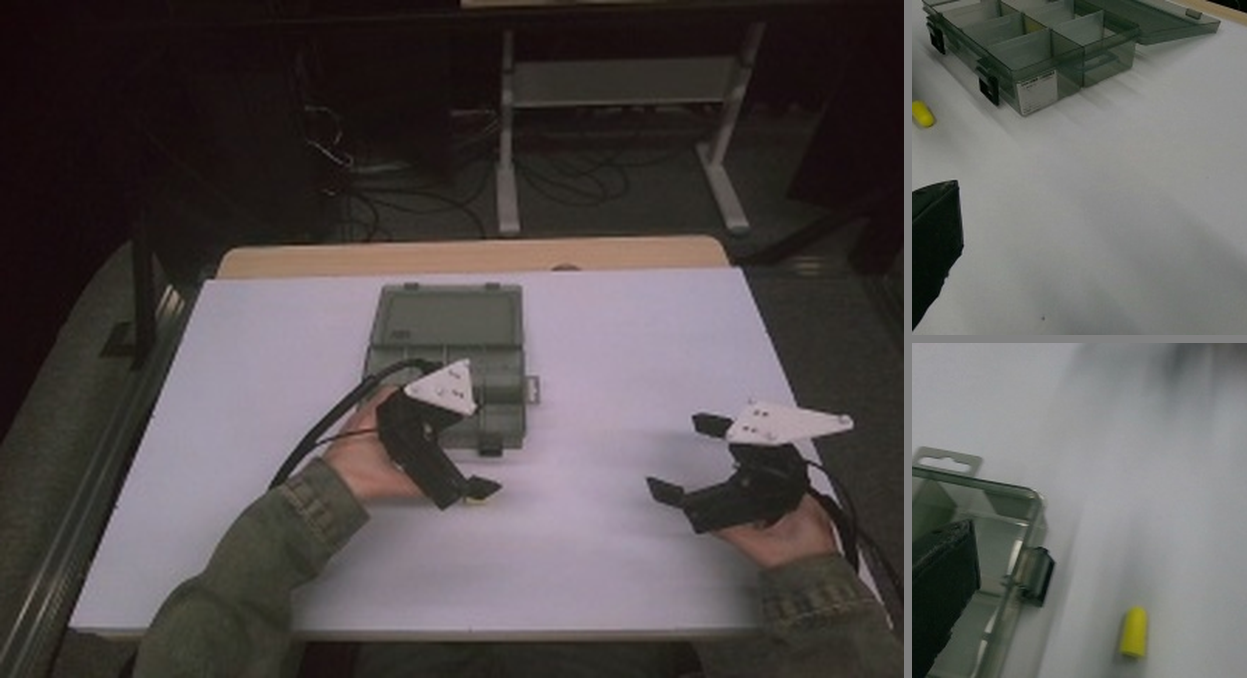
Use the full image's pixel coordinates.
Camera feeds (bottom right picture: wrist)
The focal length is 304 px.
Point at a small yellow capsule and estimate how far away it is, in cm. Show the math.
Location: (1134, 632)
Edges: (1132, 655), (1136, 607)
Size in the image = √((1136 − 1132)² + (655 − 607)²) = 48 px
True size ≈ 2.4 cm
Distance = focal length × true size / size in the image = 304 × 2.4 / 48 = 15.2 cm
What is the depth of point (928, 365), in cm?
27.6
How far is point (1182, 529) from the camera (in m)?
0.20
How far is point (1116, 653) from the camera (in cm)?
16.3
